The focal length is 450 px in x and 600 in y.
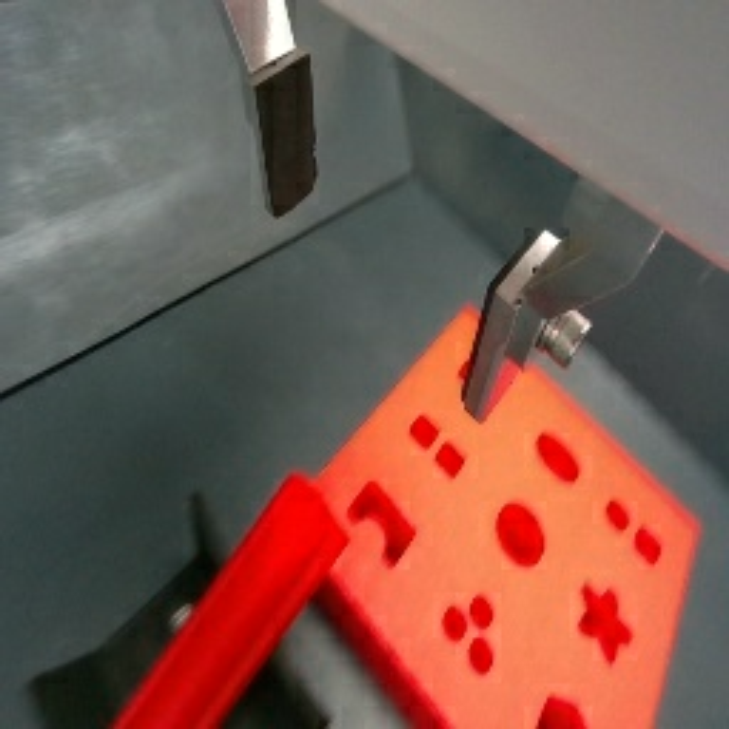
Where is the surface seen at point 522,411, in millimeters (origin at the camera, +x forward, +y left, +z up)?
(369, -139, -29)

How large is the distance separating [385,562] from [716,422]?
371 mm

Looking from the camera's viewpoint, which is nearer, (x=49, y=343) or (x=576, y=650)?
(x=576, y=650)

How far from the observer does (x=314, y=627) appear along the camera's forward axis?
1.002 ft

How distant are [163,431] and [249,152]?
0.227m

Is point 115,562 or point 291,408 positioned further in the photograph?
point 291,408

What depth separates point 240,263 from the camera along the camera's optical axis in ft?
1.453

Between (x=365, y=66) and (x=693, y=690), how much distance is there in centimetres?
56.0

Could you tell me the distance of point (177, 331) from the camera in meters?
0.399

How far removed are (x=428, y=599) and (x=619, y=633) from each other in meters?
0.133

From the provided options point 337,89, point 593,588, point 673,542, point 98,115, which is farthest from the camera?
point 337,89

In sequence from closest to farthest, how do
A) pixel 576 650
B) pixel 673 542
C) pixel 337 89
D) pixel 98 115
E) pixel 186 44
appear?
1. pixel 576 650
2. pixel 673 542
3. pixel 98 115
4. pixel 186 44
5. pixel 337 89

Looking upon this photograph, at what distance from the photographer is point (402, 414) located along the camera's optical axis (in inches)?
13.55

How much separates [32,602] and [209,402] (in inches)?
6.00

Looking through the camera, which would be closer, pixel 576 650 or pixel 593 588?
pixel 576 650

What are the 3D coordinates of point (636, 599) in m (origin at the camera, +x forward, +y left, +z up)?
(0.308, -0.196, -0.124)

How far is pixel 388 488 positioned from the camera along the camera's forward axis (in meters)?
0.311

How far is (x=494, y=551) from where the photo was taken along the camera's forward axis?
0.304m

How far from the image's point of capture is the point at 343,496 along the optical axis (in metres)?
0.301

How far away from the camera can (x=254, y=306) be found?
0.431 metres

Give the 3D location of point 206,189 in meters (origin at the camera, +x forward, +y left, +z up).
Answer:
(0.422, 0.143, 0.125)

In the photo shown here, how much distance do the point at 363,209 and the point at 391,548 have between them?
327 mm

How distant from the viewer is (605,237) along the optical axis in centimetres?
9.7
